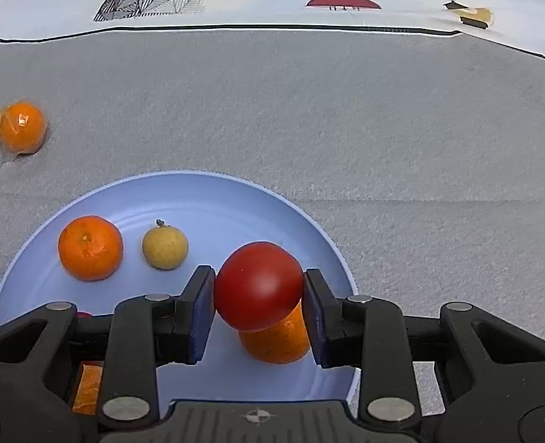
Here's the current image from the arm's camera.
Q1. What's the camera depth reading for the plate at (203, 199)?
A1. 27.5 centimetres

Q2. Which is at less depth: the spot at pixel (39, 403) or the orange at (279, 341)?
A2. The spot at pixel (39, 403)

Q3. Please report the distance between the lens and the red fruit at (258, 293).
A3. 13.6 centimetres

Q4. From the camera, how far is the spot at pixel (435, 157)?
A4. 31.5 centimetres

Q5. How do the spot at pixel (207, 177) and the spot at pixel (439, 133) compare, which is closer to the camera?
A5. The spot at pixel (207, 177)

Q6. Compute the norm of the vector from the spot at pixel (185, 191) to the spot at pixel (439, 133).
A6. 19.8 centimetres

